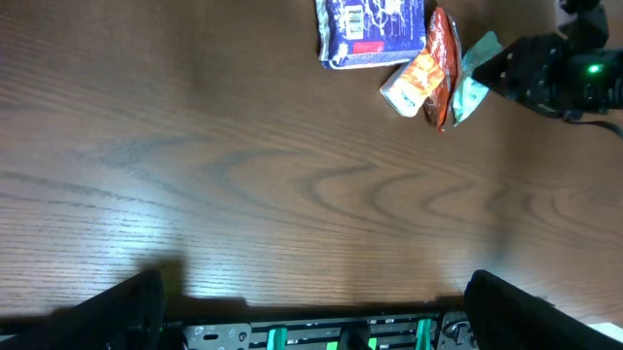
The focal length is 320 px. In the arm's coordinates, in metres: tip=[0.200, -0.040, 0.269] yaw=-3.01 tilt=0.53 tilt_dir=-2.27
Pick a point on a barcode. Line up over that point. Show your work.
Barcode: at (355, 23)
Where the gripper would land: (210, 179)
Gap right in the picture ~ 0.147 m
Gap up in the picture ~ 0.170 m
Picture right, in the arm's axes = (cos(yaw), sin(yaw)) = (cos(-3.01), sin(-3.01)) = (-0.991, -0.131)
Picture up, in the arm's axes = (-sin(yaw), cos(yaw)) = (0.131, -0.991)
Move = gap right * picture right + gap up * picture up = 0.147 * (-0.991, -0.131) + 0.170 * (0.131, -0.991) = (-0.123, -0.188) m
Goal = tip + move = (0.200, -0.040) + (-0.123, -0.188) = (0.077, -0.228) m
Length of the move = sqrt((-0.123)**2 + (-0.188)**2) = 0.225 m
Lined up to begin with (within 0.02 m)? 0.225 >= 0.02, so no
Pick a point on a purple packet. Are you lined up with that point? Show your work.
Purple packet: at (373, 30)
Where the gripper would land: (210, 179)
Gap right in the picture ~ 0.169 m
Gap up in the picture ~ 0.166 m
Picture right, in the arm's axes = (cos(yaw), sin(yaw)) = (cos(-3.01), sin(-3.01)) = (-0.991, -0.131)
Picture up, in the arm's axes = (-sin(yaw), cos(yaw)) = (0.131, -0.991)
Move = gap right * picture right + gap up * picture up = 0.169 * (-0.991, -0.131) + 0.166 * (0.131, -0.991) = (-0.146, -0.187) m
Goal = tip + move = (0.200, -0.040) + (-0.146, -0.187) = (0.054, -0.227) m
Length of the move = sqrt((-0.146)**2 + (-0.187)**2) = 0.237 m
Lined up (within 0.02 m)? 0.237 >= 0.02, so no
